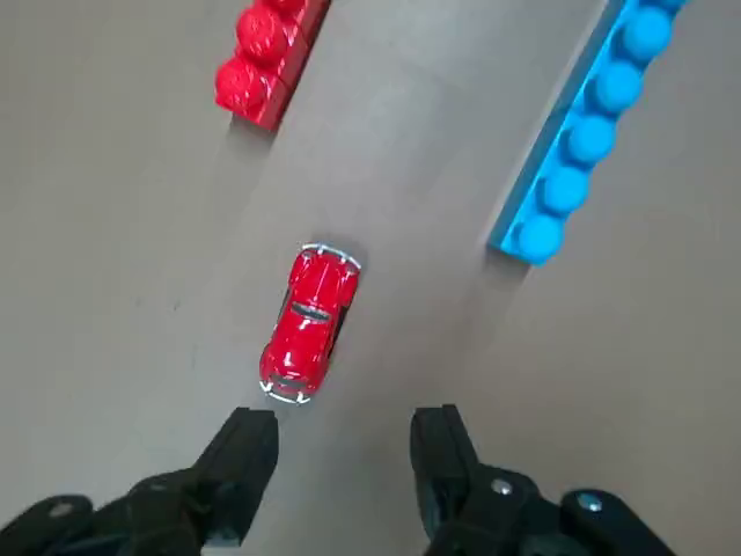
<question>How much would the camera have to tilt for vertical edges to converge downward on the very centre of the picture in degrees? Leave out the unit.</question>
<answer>9</answer>
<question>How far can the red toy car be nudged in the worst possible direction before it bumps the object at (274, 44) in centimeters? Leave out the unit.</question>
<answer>10</answer>
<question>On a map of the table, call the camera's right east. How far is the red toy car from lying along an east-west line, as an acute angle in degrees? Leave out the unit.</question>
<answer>70</answer>
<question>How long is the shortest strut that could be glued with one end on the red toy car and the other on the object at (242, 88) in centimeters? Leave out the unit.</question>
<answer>8</answer>
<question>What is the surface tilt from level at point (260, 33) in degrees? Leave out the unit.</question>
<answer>10</answer>
